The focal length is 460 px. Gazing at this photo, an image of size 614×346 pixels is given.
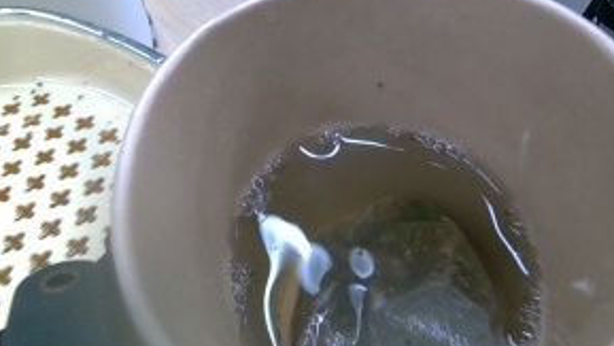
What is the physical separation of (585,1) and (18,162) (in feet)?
5.778

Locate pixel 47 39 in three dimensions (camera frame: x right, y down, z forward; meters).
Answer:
(-0.099, -0.051, 0.177)

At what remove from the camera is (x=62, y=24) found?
0.173 m

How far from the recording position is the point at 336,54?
0.430 feet

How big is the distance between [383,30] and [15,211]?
131 mm

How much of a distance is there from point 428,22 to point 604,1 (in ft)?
2.864

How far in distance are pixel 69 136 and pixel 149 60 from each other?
0.043 metres

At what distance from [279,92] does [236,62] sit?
1.7 cm

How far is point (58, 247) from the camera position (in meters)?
0.146

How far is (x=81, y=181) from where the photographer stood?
0.161 metres

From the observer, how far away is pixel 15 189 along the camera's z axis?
16.0 centimetres

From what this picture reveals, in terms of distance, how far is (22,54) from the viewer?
0.182 m

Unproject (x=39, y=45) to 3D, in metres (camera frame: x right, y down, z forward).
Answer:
(-0.103, -0.049, 0.180)

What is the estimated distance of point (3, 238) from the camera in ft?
0.490

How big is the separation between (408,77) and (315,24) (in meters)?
0.031

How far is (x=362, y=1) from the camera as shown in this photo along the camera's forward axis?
12.6 centimetres

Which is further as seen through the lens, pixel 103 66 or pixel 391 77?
pixel 103 66

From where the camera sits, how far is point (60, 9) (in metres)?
0.254

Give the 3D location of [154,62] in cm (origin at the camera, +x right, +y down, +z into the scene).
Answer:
(-5.3, -3.8, 16.0)

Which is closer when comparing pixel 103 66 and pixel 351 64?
pixel 351 64
